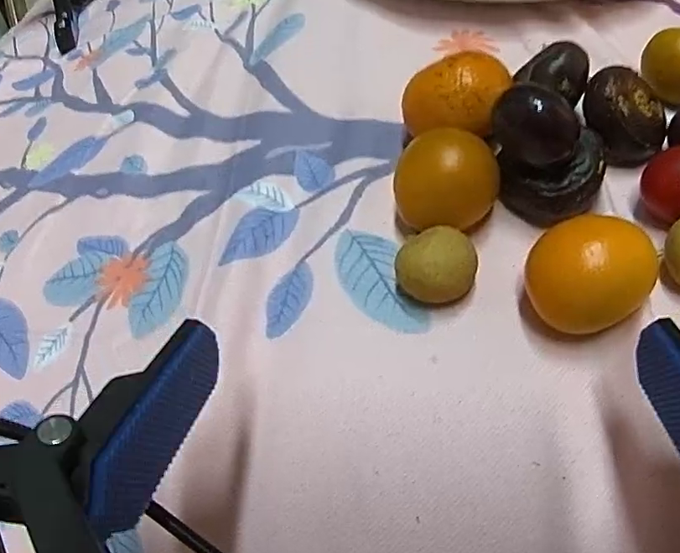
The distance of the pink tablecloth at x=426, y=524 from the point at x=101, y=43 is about 391 mm.
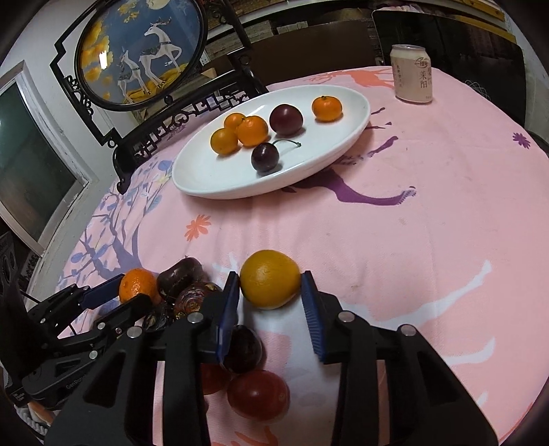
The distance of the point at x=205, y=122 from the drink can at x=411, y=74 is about 425 mm.
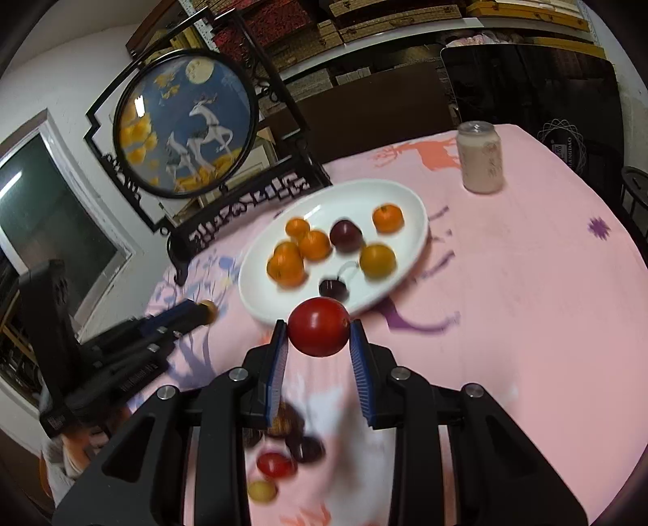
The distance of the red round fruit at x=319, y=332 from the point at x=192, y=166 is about 452 mm.
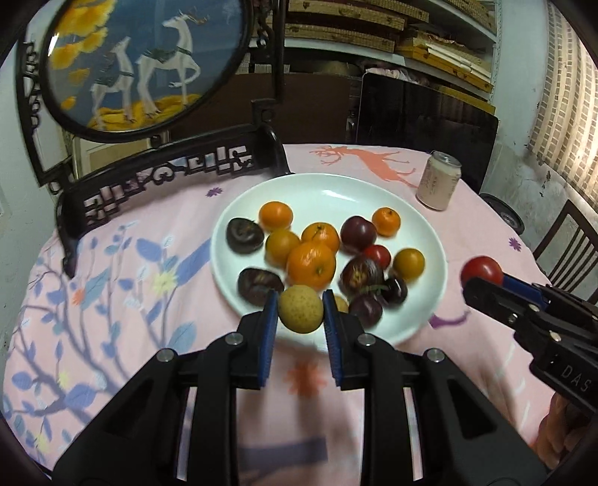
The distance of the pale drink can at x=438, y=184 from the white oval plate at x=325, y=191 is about 192 mm.
